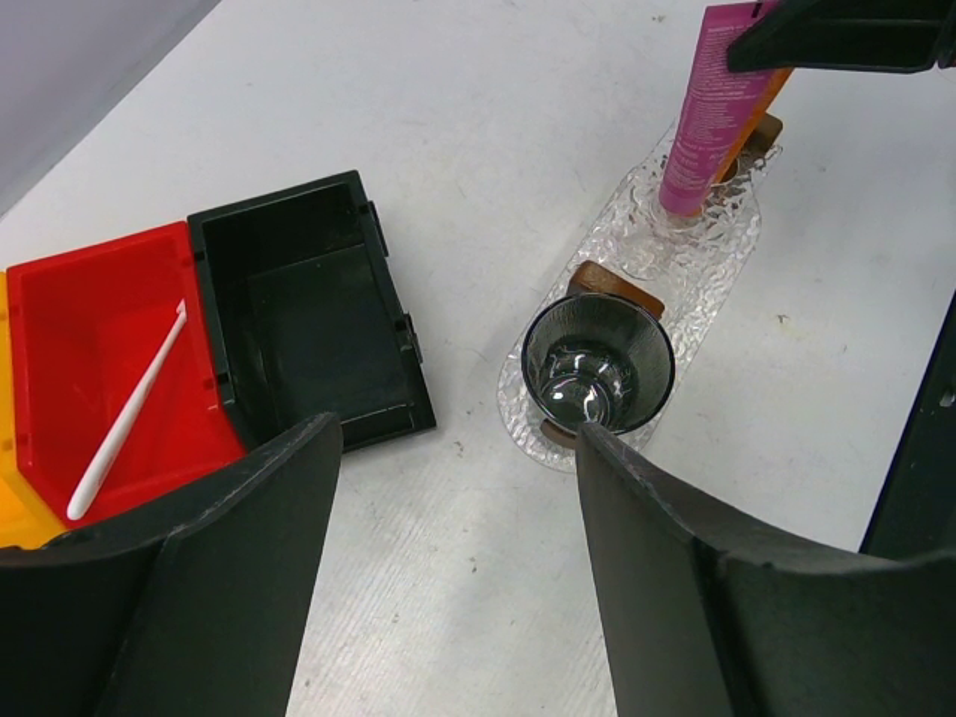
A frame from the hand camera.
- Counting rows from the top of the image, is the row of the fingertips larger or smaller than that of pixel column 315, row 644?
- The row number is smaller for the fingertips.
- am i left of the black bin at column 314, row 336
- no
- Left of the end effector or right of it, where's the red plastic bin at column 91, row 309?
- For the red plastic bin at column 91, row 309, it's left.
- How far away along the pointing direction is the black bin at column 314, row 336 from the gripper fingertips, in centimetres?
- About 21.6 centimetres along the axis.
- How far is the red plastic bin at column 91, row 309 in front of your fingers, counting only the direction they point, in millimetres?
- 216 millimetres or so.
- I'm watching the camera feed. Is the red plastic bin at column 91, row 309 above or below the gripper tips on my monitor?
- In the 2D image, the red plastic bin at column 91, row 309 is above the gripper tips.
